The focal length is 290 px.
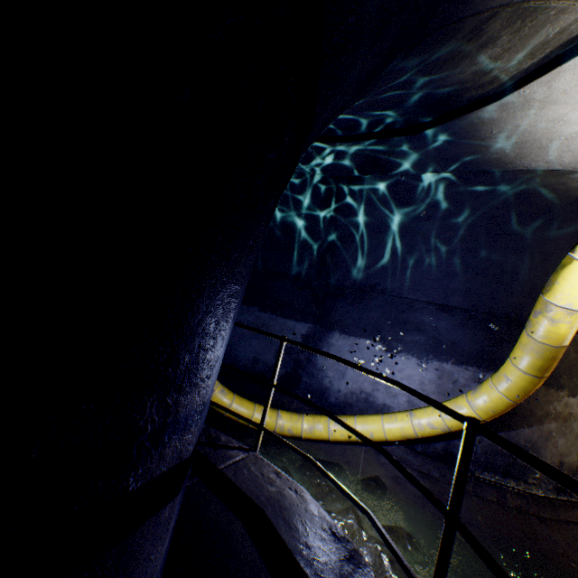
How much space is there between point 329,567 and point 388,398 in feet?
12.3

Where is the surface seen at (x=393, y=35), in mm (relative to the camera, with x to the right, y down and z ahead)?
(457, -1109, 1266)

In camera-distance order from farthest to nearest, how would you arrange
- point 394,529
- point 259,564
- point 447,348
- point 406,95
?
1. point 447,348
2. point 394,529
3. point 406,95
4. point 259,564

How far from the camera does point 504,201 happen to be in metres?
3.88

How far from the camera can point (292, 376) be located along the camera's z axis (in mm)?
6234

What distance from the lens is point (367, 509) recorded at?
2.13m

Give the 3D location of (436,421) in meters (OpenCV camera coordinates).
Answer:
(2.22, 1.99, 4.34)

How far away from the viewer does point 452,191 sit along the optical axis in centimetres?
411

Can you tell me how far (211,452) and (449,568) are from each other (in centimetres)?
314

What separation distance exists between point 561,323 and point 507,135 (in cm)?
208

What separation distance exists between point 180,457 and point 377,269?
16.7 ft

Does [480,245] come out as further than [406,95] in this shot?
Yes

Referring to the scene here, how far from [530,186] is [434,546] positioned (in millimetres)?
4613

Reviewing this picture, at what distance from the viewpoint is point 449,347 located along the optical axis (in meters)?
4.89

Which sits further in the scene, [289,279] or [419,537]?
[289,279]

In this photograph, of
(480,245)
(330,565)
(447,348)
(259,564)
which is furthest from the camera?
(447,348)

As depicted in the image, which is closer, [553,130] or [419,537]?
[553,130]

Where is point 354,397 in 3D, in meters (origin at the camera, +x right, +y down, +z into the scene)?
(1.27, 2.12, 5.62)

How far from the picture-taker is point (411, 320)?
5277mm

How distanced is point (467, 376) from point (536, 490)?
1.88 metres

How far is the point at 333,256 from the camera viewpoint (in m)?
5.95

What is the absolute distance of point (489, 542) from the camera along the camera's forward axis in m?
3.79

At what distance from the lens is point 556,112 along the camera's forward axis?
97.3 inches
